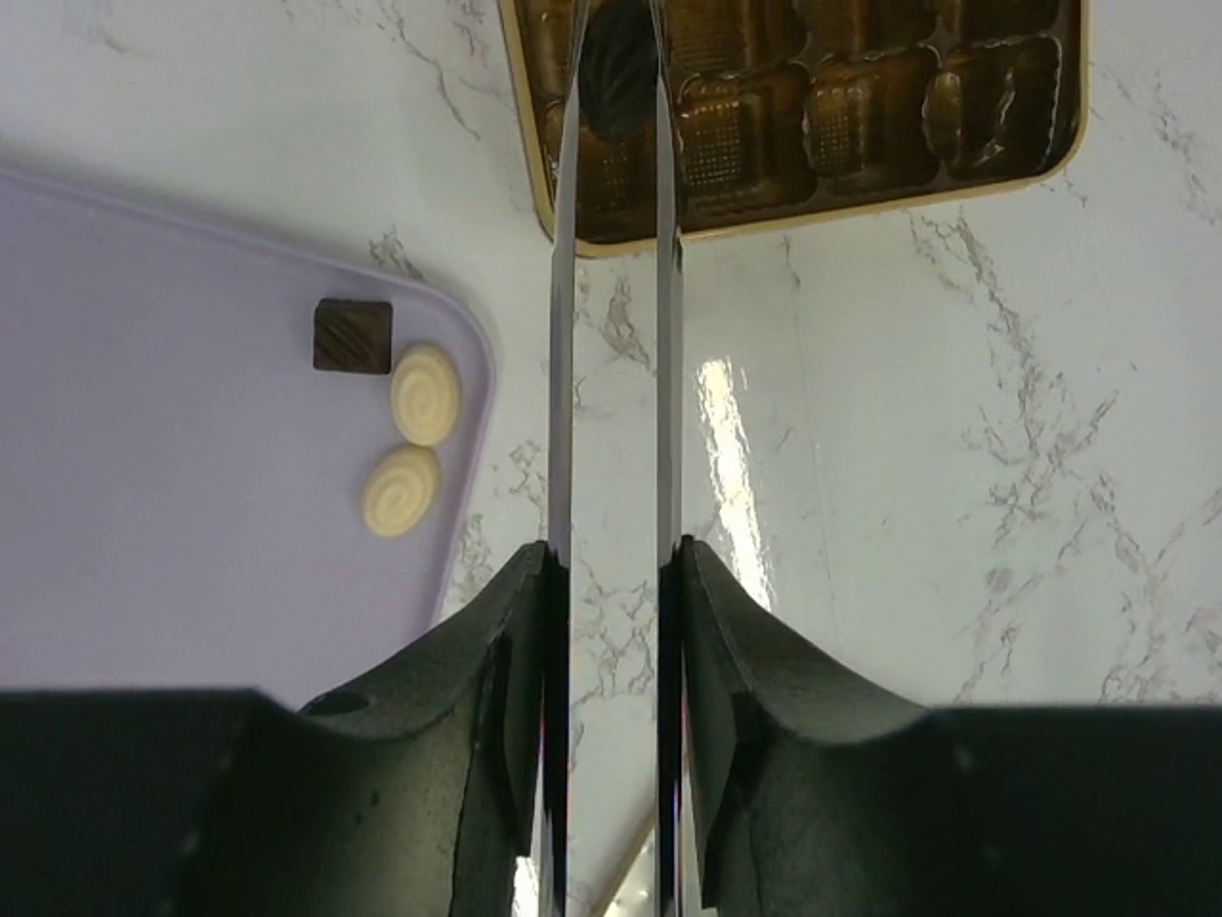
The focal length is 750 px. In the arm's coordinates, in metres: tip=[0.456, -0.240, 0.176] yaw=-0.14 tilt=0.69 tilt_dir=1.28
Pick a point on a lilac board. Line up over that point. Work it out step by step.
Lilac board: at (188, 543)
Going straight down, the gripper lands at: (568, 429)
Offset right in the picture ~ -0.152 m
Offset up in the picture ~ -0.042 m
Picture right, in the arm's axes = (cos(yaw), sin(yaw)) = (cos(-0.14), sin(-0.14)) = (0.990, -0.140)
Picture up, in the arm's axes = (-sin(yaw), cos(yaw)) = (0.140, 0.990)
Move = offset right * picture right + offset up * picture up = -0.152 * (0.990, -0.140) + (-0.042) * (0.140, 0.990) = (-0.156, -0.020) m
Target = tip + move = (0.456, -0.240) + (-0.156, -0.020) = (0.300, -0.260) m
Distance to move = sqrt((-0.156)**2 + (-0.020)**2) = 0.157 m
Lined up already (within 0.02 m)? 0.157 >= 0.02, so no
